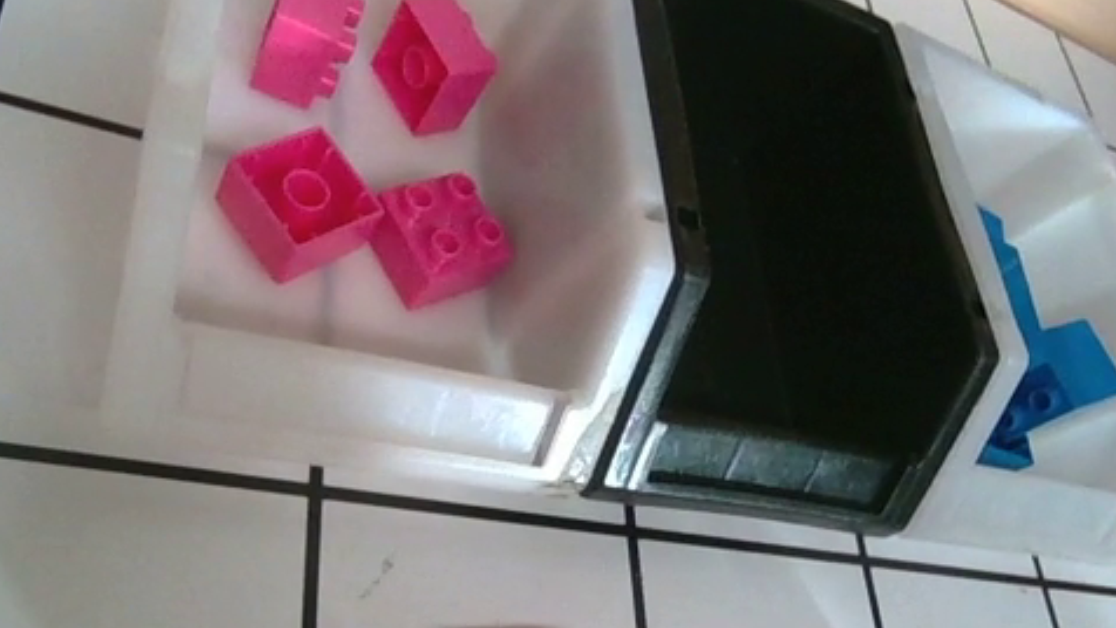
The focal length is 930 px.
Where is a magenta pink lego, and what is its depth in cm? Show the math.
Location: (298, 205)
Endpoints: (256, 148), (338, 257)
Apparent size = sqrt((338 - 256)^2 + (257 - 148)^2) = 136 px
Actual size: about 3.6 cm
Depth = focal length * actual size / apparent size = 930 * 3.6 / 136 = 24.6 cm
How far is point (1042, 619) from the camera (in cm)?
36.0
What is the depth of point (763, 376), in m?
0.34
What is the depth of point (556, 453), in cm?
23.5
